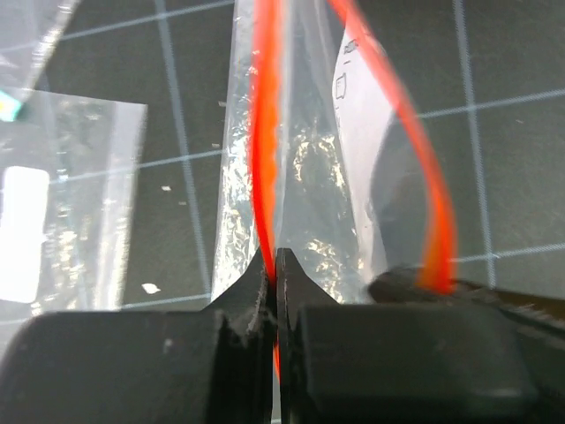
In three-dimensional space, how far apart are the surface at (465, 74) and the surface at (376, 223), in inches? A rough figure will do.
I get 5 in.
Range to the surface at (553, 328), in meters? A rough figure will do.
I'd estimate 0.09 m.
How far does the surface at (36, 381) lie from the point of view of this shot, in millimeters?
I'd say 30 mm.
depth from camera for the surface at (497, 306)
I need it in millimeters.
Roughly 97 mm.
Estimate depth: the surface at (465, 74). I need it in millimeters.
Depth: 244 mm.
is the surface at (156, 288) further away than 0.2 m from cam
Yes
